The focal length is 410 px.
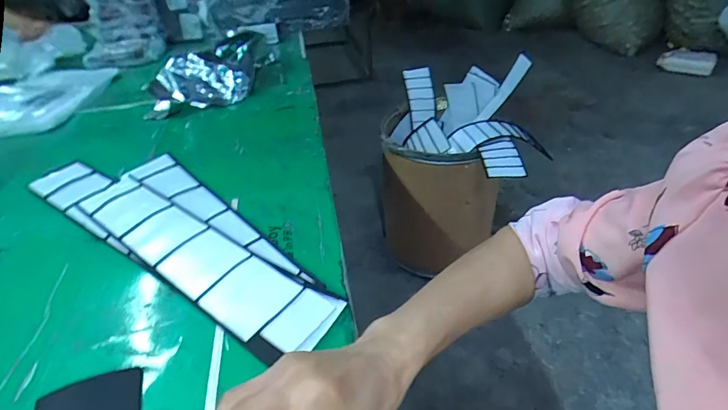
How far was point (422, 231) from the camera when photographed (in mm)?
1356

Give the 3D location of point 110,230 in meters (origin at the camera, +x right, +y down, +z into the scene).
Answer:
(-0.387, 0.038, 0.620)

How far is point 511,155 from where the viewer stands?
1057 mm

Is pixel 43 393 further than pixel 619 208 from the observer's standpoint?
Yes

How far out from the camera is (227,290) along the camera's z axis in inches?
19.98

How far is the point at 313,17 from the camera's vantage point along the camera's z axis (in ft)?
4.816

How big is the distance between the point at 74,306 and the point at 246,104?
596mm

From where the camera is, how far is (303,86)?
1070 millimetres

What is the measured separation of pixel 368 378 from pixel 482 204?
972 mm

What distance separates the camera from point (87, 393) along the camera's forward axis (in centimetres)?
41.9

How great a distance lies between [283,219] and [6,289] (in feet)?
1.229

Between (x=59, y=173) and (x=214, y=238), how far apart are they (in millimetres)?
405

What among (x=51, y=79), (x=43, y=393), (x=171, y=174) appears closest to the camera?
(x=43, y=393)

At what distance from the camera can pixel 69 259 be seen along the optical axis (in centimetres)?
58.4

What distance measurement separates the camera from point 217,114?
0.964 metres

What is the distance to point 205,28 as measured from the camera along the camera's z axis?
137.7 centimetres

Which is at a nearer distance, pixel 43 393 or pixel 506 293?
pixel 506 293

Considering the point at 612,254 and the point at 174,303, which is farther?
the point at 174,303

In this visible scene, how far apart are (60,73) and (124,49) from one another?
0.652 ft

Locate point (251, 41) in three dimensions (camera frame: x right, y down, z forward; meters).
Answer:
(-0.314, -0.456, 1.137)

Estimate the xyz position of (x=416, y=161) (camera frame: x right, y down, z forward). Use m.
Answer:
(0.142, -0.118, 1.108)

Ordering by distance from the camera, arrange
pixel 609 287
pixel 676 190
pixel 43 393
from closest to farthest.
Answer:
pixel 676 190, pixel 609 287, pixel 43 393

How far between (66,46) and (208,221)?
1284 millimetres
